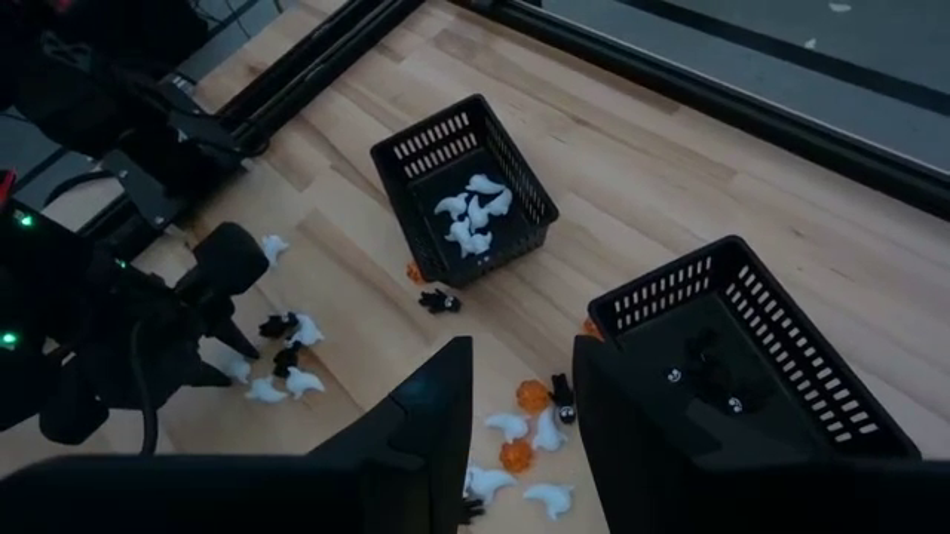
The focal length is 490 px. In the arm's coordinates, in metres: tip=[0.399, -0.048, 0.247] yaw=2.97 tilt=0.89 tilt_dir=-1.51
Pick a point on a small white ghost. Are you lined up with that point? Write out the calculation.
Small white ghost: pixel (552, 494)
Spot straight below the gripper: (594, 470)
Error right in the image ≈ -0.027 m
Error up in the image ≈ -0.015 m
Image right, in the arm's axes = (cos(yaw), sin(yaw)) = (cos(2.97), sin(2.97)) = (-0.985, 0.171)
Image up, in the arm's axes = (-sin(yaw), cos(yaw)) = (-0.171, -0.985)
Move = error right × image right + error up × image up = -0.027 × (-0.985, 0.171) + (-0.015) × (-0.171, -0.985) = (0.029, 0.010) m
New position = tip + move = (0.399, -0.048) + (0.029, 0.010) = (0.428, -0.038) m
Length of the move = √(0.029² + 0.010²) = 0.031 m
Lined up (within 0.02 m)? 0.031 ≥ 0.02, so no
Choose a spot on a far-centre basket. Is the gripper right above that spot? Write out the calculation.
Far-centre basket: pixel (456, 146)
Spot straight below the gripper: (594, 470)
Error right in the image ≈ -0.094 m
Error up in the image ≈ 0.287 m
Image right, in the arm's axes = (cos(yaw), sin(yaw)) = (cos(2.97), sin(2.97)) = (-0.985, 0.171)
Image up, in the arm's axes = (-sin(yaw), cos(yaw)) = (-0.171, -0.985)
Move = error right × image right + error up × image up = -0.094 × (-0.985, 0.171) + 0.287 × (-0.171, -0.985) = (0.044, -0.299) m
New position = tip + move = (0.399, -0.048) + (0.044, -0.299) = (0.443, -0.347) m
Length of the move = √(0.044² + (-0.299)²) = 0.302 m
Lined up (within 0.02 m)? 0.302 ≥ 0.02, so no
